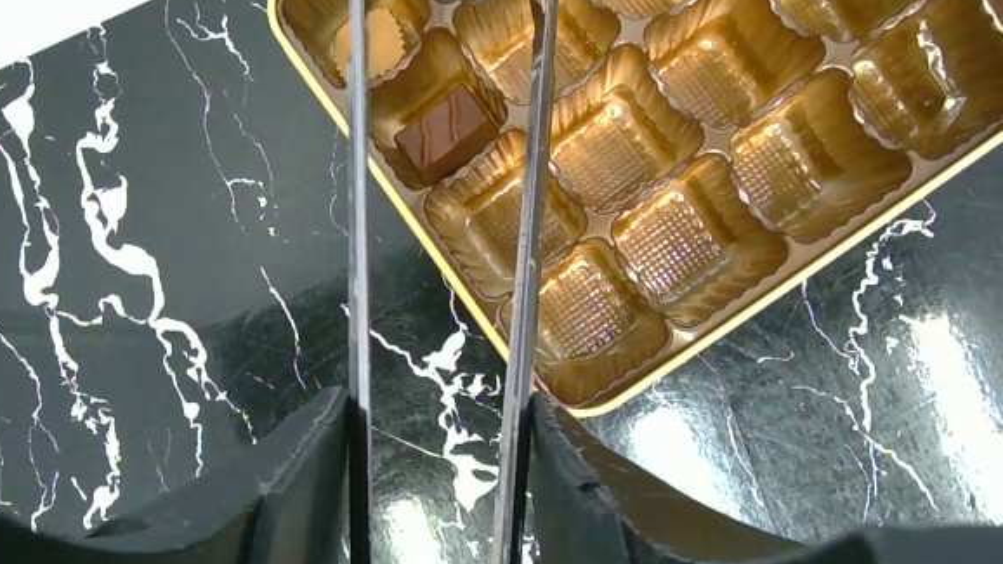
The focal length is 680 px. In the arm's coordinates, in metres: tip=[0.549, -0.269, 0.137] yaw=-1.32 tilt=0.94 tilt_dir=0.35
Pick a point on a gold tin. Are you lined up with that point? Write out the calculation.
Gold tin: at (781, 68)
Going straight down, the gripper lands at: (486, 394)
Error right in the image ≈ 0.102 m
Error up in the image ≈ 0.110 m
Image right, in the arm's axes = (cos(yaw), sin(yaw)) = (cos(-1.32), sin(-1.32)) = (0.248, -0.969)
Image up, in the arm's axes = (-sin(yaw), cos(yaw)) = (0.969, 0.248)
Move = error right · image right + error up · image up = 0.102 · (0.248, -0.969) + 0.110 · (0.969, 0.248) = (0.132, -0.072) m
New position = tip + move = (0.549, -0.269) + (0.132, -0.072) = (0.681, -0.341) m
Distance to move = √(0.132² + (-0.072)²) = 0.150 m
Lined up (within 0.02 m)? 0.150 ≥ 0.02, so no
